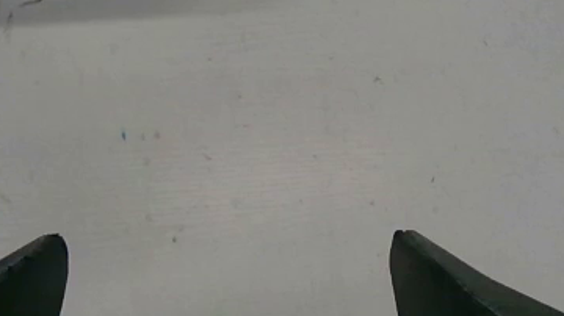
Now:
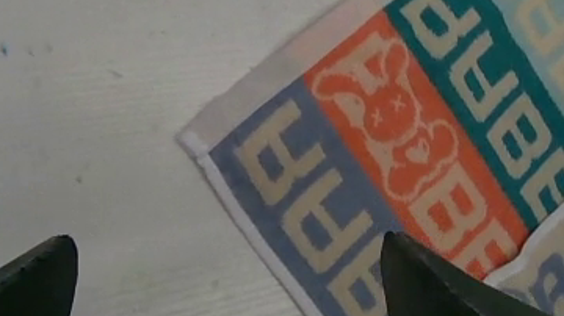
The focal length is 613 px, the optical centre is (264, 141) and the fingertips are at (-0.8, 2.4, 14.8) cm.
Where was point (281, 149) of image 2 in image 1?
[338, 222]
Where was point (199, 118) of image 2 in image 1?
[271, 194]
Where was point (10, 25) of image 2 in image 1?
[129, 117]
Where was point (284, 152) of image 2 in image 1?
[341, 225]
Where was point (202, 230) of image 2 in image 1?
[273, 288]
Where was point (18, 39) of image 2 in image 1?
[134, 128]
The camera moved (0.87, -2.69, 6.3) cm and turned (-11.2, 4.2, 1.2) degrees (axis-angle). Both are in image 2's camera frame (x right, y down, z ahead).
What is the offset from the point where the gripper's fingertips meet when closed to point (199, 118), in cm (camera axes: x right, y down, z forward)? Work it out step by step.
Match in image 1: (271, 194)
Lens distortion: small
Corrected for the turn = (271, 194) rotated by (11.2, -4.2, -1.2) degrees = (226, 74)
Shift in y = 74 - 118 = -44 px
Pixels from centre = 74 - 141 = -67 px
Depth = (focal length × move down - pixels from centre × move ahead) / shift = (613 × (-2.69) - (-67) × 6.3) / (-44) = (-1648.97 - (-422.1)) / (-44) = -1226.87 / (-44) = 27.9 cm
Right of the camera = (x - centre x) × depth / focal length = (199 - 264) × 27.9 / 613 = -3.0 cm
Down from the camera = (y - centre y) × depth / focal length = (118 - 141) × 27.9 / 613 = -1.0 cm
From the fingertips = (right, down, depth) - fingertips = (-3.0, -1.0, 27.9) - (-0.8, 2.4, 14.8) = (-2.2, -3.4, 13.1) cm
If I closed now, would that point be between the fingertips? no
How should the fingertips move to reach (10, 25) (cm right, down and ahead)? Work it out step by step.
Match in image 1: (129, 117)
Lens distortion: small
Corrected for the turn = (129, 117) rotated by (11.2, -4.2, -1.2) degrees = (75, -4)
Shift in x = 75 - 10 = 65 px
Pixels from centre = 75 - 264 = -189 px
Depth = (focal length × move right - pixels from centre × move ahead) / shift = (613 × 0.87 - (-189) × 6.3) / 65 = (533.31 - (-1190.7)) / 65 = 1724.01 / 65 = 26.5 cm
Right of the camera = (x - centre x) × depth / focal length = (10 - 264) × 26.5 / 613 = -11.0 cm
Down from the camera = (y - centre y) × depth / focal length = (25 - 141) × 26.5 / 613 = -5.0 cm
From the fingertips = (right, down, depth) - fingertips = (-11.0, -5.0, 26.5) - (-0.8, 2.4, 14.8) = (-10.2, -7.4, 11.7) cm
If I closed now, would that point be between the fingertips? no
